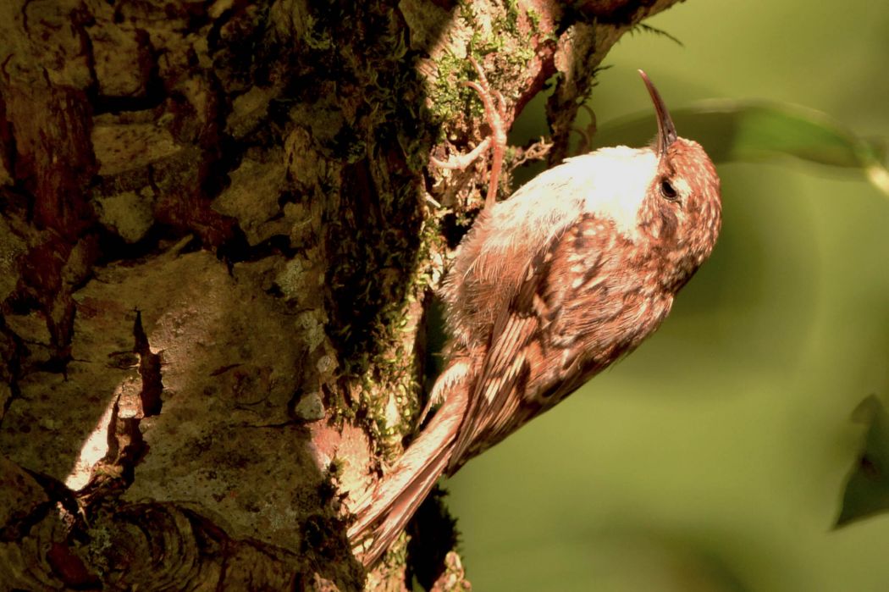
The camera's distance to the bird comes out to 25.7cm.
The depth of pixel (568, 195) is 25.7cm.
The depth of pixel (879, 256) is 34.6cm.
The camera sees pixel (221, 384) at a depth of 19.8cm.
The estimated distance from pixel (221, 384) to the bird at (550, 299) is 8.6cm.
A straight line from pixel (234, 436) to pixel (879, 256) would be 22.2cm long.
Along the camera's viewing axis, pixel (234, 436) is 20.1cm out.
